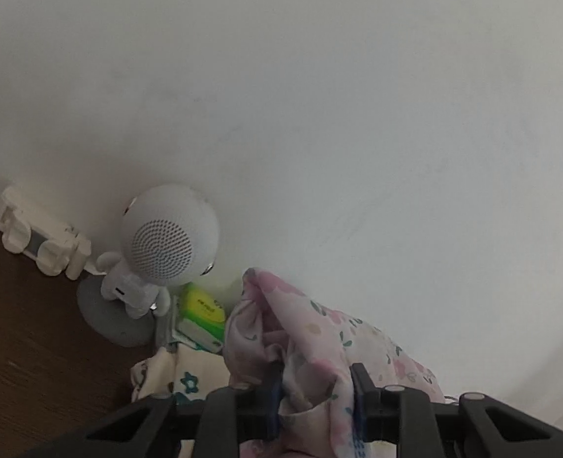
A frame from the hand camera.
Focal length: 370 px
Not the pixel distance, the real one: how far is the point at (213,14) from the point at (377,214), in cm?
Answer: ~25.1 cm.
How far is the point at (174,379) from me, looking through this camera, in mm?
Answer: ~211 mm.
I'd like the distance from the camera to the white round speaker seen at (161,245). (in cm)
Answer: ~25.8 cm.
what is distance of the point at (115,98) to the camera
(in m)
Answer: ~0.269 m.
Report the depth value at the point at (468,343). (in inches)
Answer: ~19.8 in.
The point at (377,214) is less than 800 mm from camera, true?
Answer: Yes.
